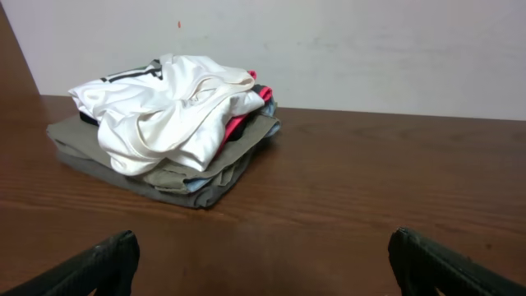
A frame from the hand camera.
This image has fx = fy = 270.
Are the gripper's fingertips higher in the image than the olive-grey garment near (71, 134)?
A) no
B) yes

A) no

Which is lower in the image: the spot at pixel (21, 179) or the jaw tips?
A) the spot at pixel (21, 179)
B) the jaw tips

B) the jaw tips

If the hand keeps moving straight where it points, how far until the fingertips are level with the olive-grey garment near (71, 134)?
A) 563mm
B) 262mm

B) 262mm

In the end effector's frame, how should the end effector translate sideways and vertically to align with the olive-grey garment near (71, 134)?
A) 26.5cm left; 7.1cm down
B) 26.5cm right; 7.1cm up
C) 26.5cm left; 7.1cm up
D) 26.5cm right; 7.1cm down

A) 26.5cm left; 7.1cm down

